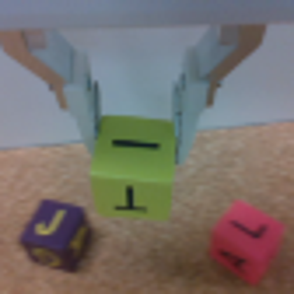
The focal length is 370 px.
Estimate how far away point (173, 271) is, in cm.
26.3
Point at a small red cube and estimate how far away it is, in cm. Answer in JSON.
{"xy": [243, 232], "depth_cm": 24.1}
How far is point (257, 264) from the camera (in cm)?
23.2
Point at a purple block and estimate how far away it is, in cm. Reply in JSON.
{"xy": [57, 229], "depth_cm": 25.0}
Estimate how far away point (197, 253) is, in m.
0.27
